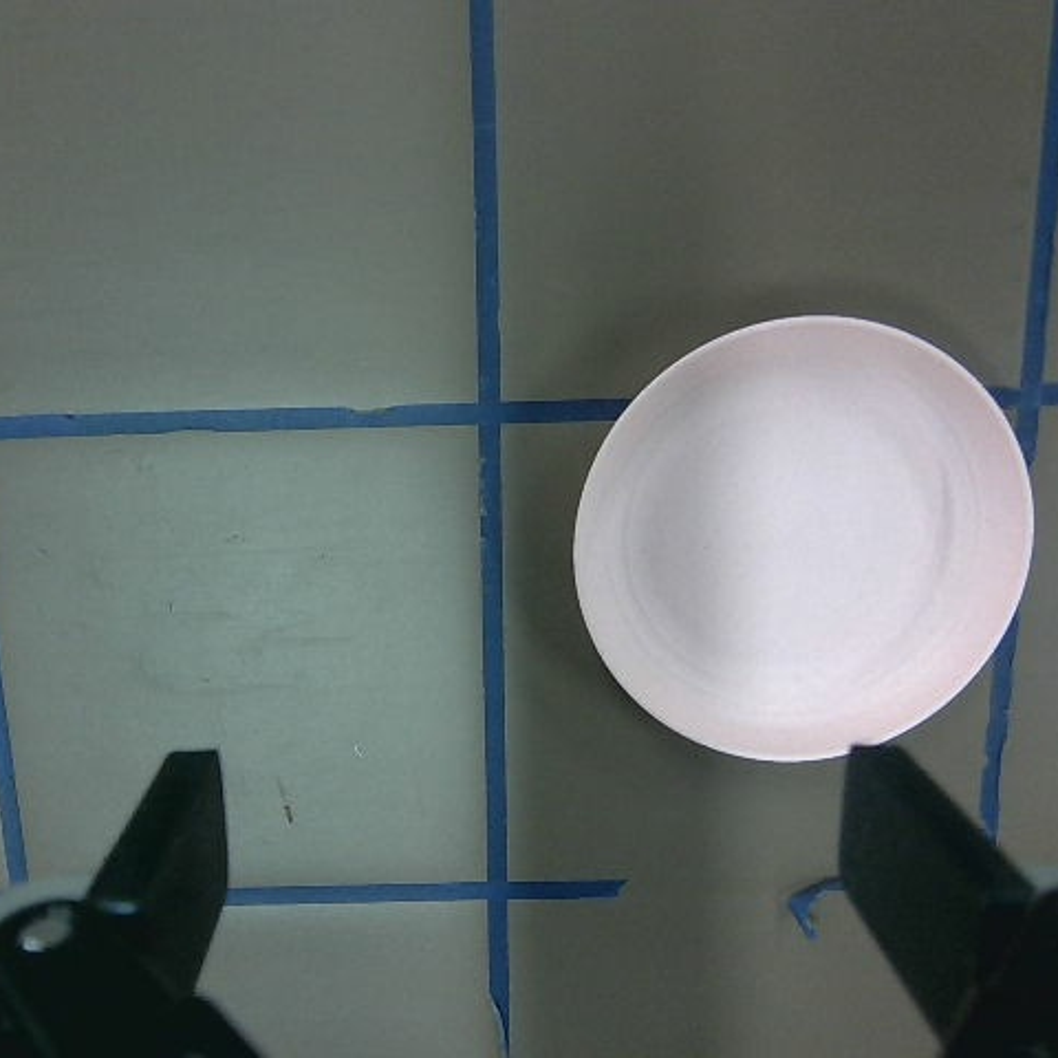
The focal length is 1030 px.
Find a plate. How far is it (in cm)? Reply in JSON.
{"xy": [803, 519], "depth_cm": 46.7}
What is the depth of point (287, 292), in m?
0.453
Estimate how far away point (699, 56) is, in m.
0.431
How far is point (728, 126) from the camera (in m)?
0.436
